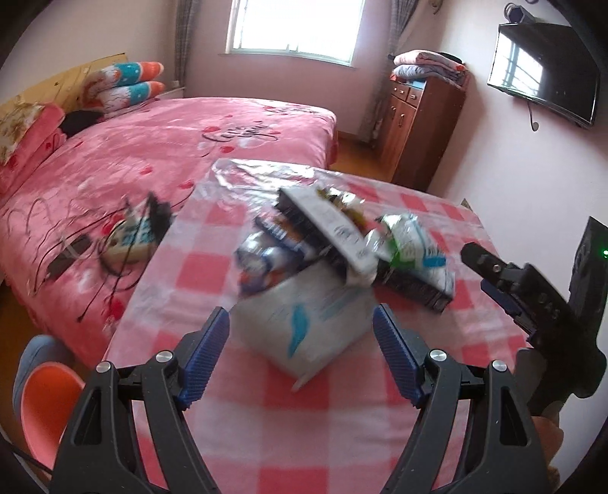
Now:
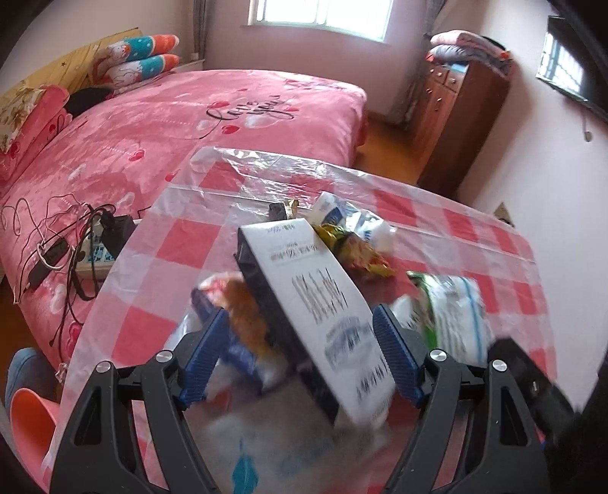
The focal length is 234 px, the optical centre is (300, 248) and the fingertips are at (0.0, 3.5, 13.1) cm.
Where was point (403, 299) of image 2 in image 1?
[372, 232]
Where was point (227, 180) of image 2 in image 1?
[245, 179]
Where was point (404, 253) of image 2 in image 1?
[371, 217]
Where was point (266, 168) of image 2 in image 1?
[271, 171]
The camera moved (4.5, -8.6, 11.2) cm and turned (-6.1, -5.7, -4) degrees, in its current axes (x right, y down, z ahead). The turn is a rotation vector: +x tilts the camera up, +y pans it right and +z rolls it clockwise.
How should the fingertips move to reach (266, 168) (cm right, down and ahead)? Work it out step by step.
Same point in image 1: (271, 171)
Lens distortion: small
Corrected for the turn = (271, 171) rotated by (6.1, 5.7, 4) degrees = (300, 142)
Disparity in x = 300 - 266 = 34 px
Pixels from centre = 300 - 300 = 0 px
Depth = (focal length × move right - pixels from centre × move ahead) / disparity = (234 × 4.5 - 0 × 11.2) / 34 = (1053 - 0) / 34 = 1053 / 34 = 31.0 cm
Right of the camera ≈ -4.7 cm
Down from the camera ≈ -11.1 cm
Offset = (right, down, depth) - fingertips = (-4.7, -11.1, 31.0) - (0.0, 3.5, 13.1) = (-4.7, -14.6, 17.9) cm
Is that point where the fingertips would close? no
